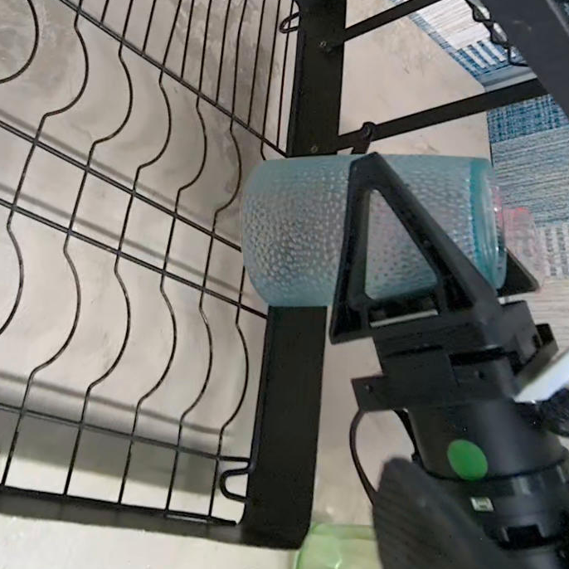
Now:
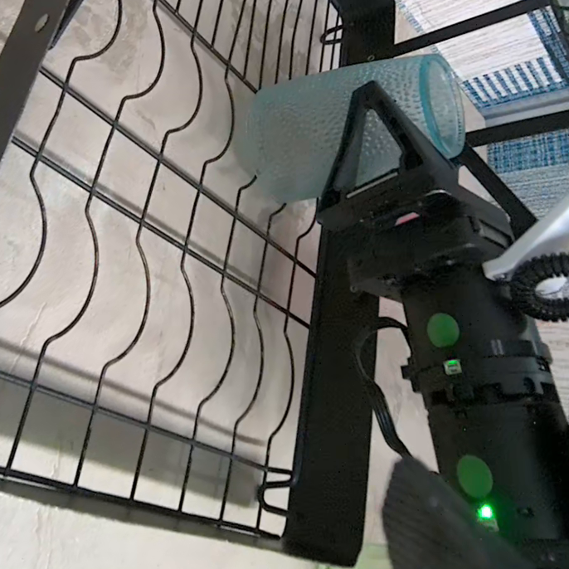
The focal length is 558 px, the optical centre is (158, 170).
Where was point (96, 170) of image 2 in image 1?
[17, 186]
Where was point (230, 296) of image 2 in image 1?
[171, 294]
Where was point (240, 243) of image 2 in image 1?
[181, 241]
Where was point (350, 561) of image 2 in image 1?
[304, 536]
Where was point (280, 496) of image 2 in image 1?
[238, 483]
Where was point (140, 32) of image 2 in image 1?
[71, 47]
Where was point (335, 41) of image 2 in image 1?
[291, 28]
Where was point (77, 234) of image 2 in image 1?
out of view
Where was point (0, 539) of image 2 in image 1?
out of view
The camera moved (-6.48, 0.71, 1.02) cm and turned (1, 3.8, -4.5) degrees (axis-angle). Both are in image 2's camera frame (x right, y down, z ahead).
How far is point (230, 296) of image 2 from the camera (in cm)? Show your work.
In image 1: (171, 294)
Lens distortion: small, but non-square pixels can throw off triangulation
Estimated depth ≈ 35.4 cm
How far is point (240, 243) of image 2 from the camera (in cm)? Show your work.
In image 1: (181, 241)
Lens distortion: small
With the camera's turn undone = (181, 241) rotated by (-1, -3.8, 4.5) degrees = (138, 251)
Parallax in x = 138 - 240 = -102 px
Pixels from centre = 138 - 158 = -20 px
Depth = (focal length × move right - pixels from centre × move ahead) / parallax = (558 × (-6.48) - (-20) × 1.02) / (-102) = (-3615.84 - (-20.4)) / (-102) = -3595.44 / (-102) = 35.2 cm
